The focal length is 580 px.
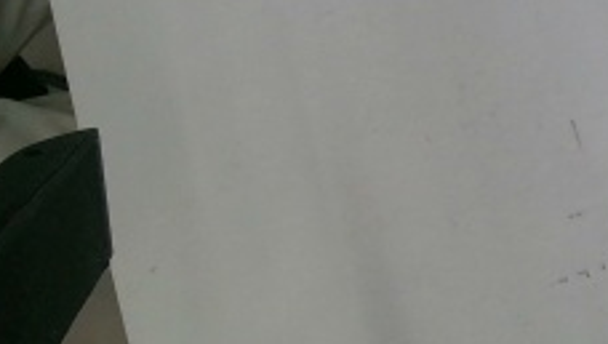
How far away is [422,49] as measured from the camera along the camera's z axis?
0.289 m

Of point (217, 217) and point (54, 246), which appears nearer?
point (54, 246)

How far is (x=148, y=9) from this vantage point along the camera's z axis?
11.64 inches

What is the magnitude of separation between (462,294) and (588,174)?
85 millimetres

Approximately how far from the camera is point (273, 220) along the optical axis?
11.21 inches

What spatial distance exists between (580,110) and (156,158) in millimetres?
212

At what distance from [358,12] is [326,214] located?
104 mm

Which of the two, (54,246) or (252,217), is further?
(252,217)

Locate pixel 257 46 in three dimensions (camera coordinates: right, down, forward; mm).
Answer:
(-24, -64, 292)

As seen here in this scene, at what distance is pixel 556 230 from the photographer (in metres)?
0.279

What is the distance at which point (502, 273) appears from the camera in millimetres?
279

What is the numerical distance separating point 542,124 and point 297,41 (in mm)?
129

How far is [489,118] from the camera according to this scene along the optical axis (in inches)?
11.22

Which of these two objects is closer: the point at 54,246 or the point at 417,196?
the point at 54,246

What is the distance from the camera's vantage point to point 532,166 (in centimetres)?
28.2

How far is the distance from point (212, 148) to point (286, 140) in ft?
0.122

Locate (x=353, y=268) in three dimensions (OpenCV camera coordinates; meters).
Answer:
(0.024, 0.045, 0.281)

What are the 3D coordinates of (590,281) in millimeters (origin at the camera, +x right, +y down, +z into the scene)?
(136, 51, 277)

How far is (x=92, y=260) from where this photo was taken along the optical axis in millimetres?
91

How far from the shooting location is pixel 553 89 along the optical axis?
0.935 feet

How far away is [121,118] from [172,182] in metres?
0.042
